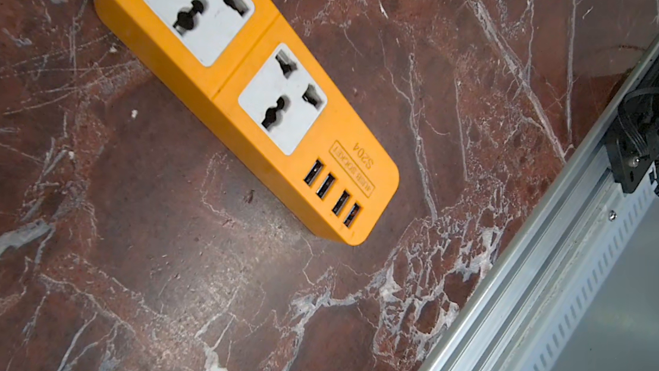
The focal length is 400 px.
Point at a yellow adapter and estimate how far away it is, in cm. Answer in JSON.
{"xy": [182, 0], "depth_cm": 15.2}
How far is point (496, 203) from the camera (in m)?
0.31
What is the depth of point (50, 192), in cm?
16.5
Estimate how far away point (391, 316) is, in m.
0.27
